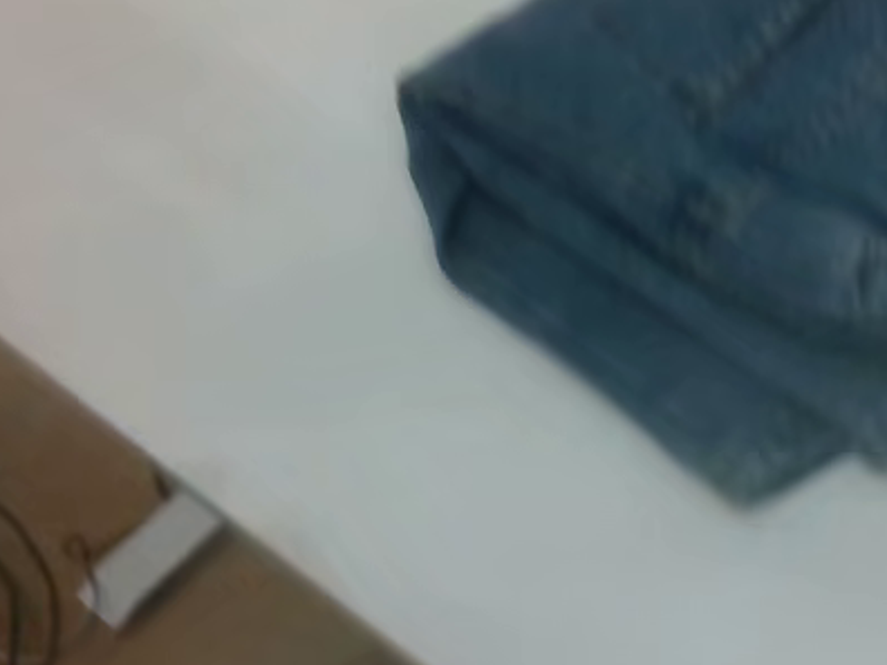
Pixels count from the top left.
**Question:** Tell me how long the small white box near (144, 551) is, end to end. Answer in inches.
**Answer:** Maybe 2.1 in.

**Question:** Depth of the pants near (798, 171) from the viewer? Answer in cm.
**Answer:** It's roughly 55.1 cm from the lens.

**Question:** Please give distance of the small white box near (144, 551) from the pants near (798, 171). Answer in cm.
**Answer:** Somewhere around 29.3 cm.

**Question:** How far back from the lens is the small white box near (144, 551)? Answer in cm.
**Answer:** It's 50.6 cm away.

